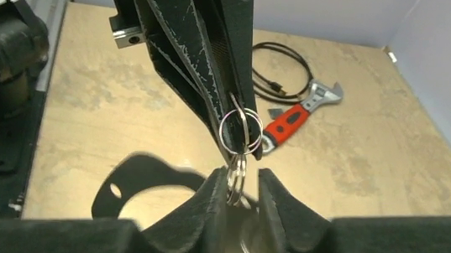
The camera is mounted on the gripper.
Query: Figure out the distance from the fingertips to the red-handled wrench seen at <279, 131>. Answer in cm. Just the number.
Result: 42.7
